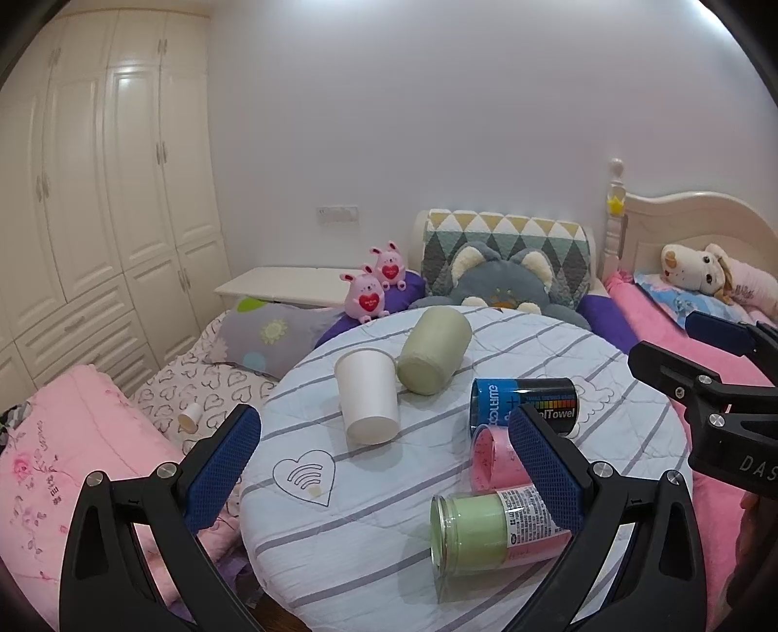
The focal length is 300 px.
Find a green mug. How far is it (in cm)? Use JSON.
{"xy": [433, 358], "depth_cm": 33.5}
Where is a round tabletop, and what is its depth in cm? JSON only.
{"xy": [369, 549], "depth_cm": 18.8}
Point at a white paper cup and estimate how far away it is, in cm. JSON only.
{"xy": [366, 396], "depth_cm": 28.7}
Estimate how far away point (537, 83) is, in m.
0.794
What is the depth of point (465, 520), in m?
0.155
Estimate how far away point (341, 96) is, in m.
1.125
